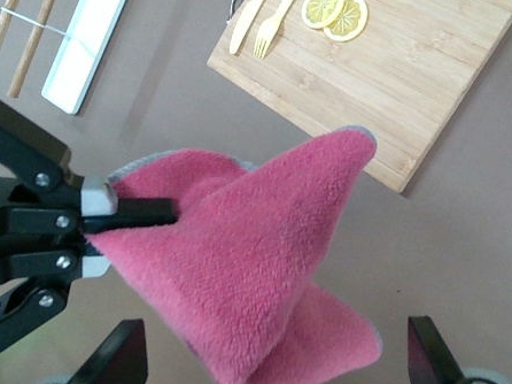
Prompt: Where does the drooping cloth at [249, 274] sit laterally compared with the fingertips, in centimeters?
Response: 1.3 centimeters left

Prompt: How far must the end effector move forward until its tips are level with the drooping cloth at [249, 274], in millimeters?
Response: 23 millimeters

